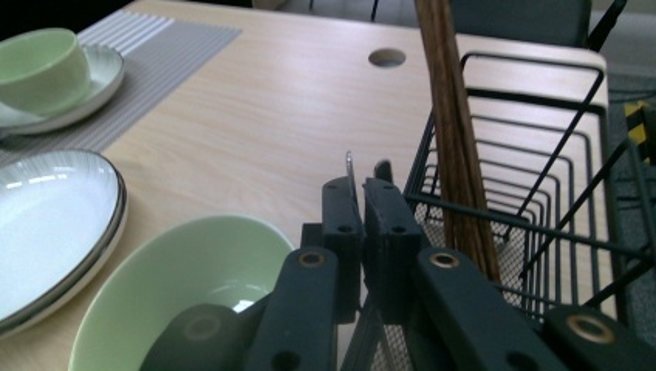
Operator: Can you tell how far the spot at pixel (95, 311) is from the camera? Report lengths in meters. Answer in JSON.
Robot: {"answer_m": 0.18}
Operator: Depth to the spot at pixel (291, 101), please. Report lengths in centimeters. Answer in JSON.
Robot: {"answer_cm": 41}
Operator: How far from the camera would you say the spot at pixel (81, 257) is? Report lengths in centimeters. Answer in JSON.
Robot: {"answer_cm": 28}
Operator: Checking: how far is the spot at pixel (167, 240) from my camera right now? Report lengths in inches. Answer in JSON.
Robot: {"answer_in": 8}
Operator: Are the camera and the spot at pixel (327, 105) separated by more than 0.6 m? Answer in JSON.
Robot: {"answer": false}
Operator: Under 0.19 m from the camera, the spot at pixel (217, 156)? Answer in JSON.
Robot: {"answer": false}
